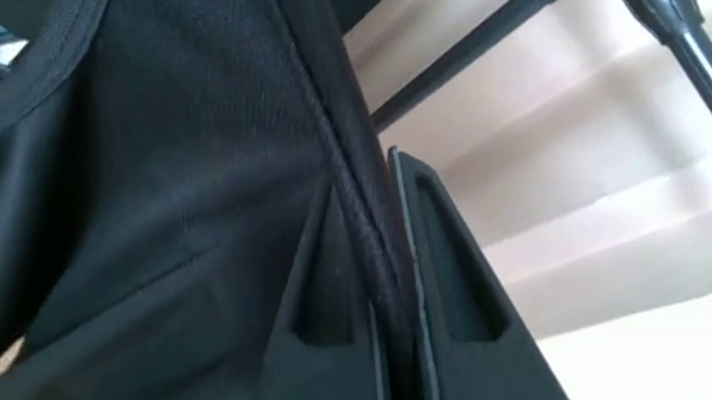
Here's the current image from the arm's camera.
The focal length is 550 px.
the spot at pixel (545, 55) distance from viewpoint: 61 centimetres
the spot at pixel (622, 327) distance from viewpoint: 68 centimetres
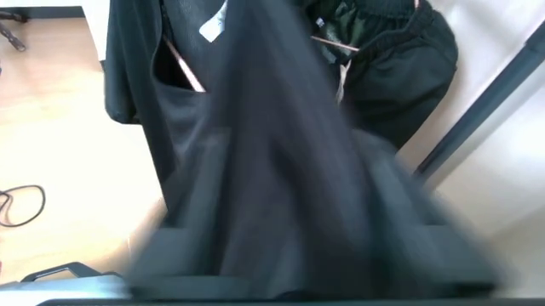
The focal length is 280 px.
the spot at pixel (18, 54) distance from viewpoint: 163 centimetres
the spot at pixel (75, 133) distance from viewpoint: 135 centimetres
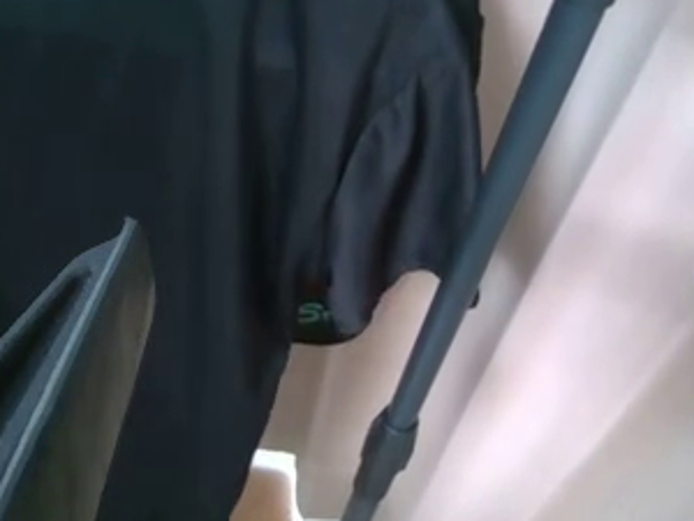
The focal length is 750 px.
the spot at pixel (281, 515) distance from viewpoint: 124 centimetres
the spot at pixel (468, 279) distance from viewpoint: 37 centimetres
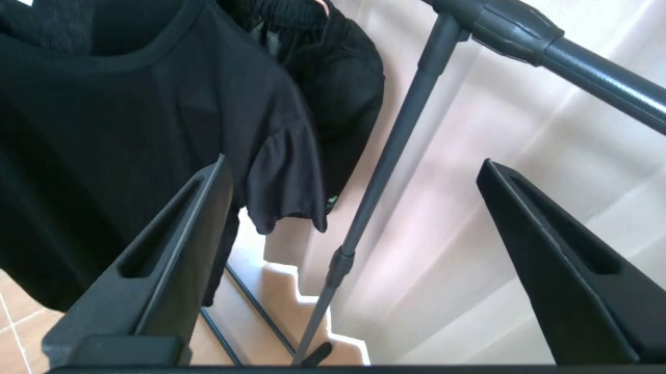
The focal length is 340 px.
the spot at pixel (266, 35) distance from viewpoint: 48 centimetres
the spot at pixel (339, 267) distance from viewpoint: 51 centimetres
